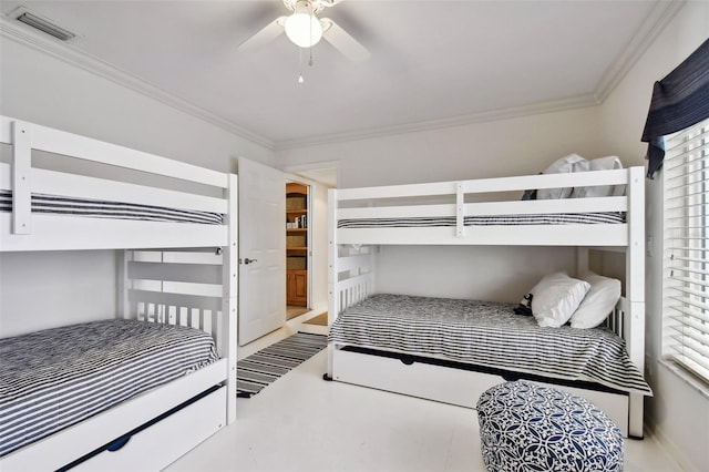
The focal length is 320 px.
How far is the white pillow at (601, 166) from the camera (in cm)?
207.2
